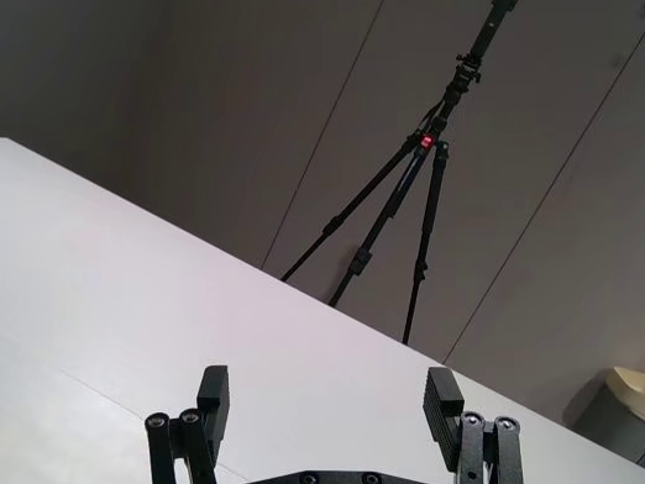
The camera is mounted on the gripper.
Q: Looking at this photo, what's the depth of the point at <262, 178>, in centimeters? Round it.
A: The camera is 357 cm from the point at <262, 178>.
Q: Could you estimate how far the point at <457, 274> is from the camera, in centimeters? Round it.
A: Looks like 365 cm.
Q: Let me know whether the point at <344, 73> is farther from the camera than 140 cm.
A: yep
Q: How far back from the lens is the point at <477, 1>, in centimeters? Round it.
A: Roughly 296 cm.
